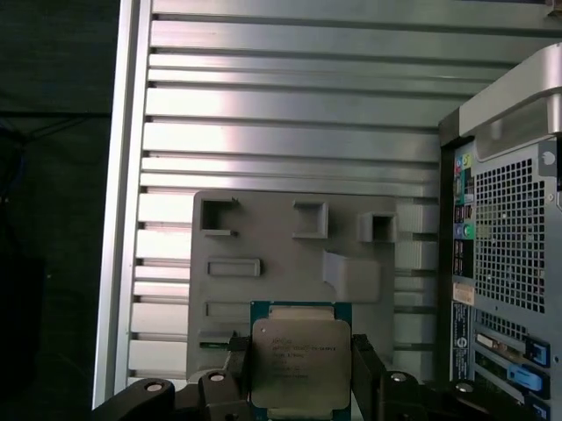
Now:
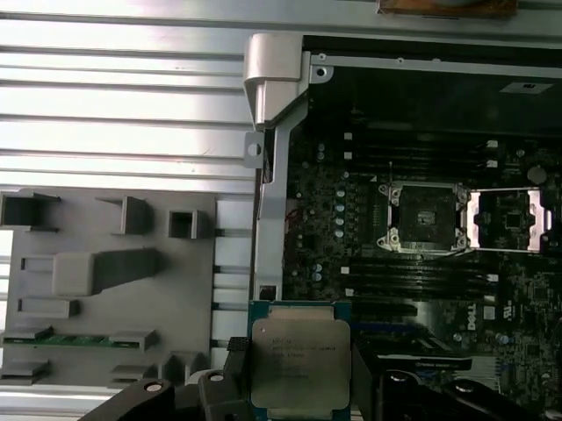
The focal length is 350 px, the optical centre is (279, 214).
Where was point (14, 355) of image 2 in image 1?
[199, 359]
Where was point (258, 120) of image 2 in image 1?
[555, 129]
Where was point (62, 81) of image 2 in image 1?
[233, 82]
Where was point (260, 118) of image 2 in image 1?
[557, 127]
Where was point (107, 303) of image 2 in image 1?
hidden
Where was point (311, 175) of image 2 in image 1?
hidden
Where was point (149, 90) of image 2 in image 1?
[322, 92]
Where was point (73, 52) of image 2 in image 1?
[242, 53]
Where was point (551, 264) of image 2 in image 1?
out of view
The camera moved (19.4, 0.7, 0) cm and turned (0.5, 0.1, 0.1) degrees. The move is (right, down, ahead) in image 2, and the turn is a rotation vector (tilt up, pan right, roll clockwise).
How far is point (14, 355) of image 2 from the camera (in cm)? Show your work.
In image 1: (199, 359)
Lens distortion: small
Corrected for the turn = (199, 359) rotated by (-0.5, -0.1, -0.1) degrees = (198, 363)
Shift in x = 198 − 14 = 184 px
Pixels from centre = 198 − 279 = -81 px
Depth = (focal length × move right − pixels from centre × move ahead) ÷ shift = (350 × 19.4 − (-81) × 0) ÷ 184 = (6790 − 0) ÷ 184 = 6790 ÷ 184 = 36.9 cm
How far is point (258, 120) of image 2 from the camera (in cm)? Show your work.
In image 1: (555, 129)
Lens distortion: small
Corrected for the turn = (555, 129) rotated by (-0.5, -0.1, -0.1) degrees = (553, 132)
Shift in x = 553 − 258 = 295 px
Pixels from centre = 553 − 279 = 274 px
Depth = (focal length × move right − pixels from centre × move ahead) ÷ shift = (350 × 19.4 − 274 × 0) ÷ 295 = (6790 − 0) ÷ 295 = 6790 ÷ 295 = 23.0 cm
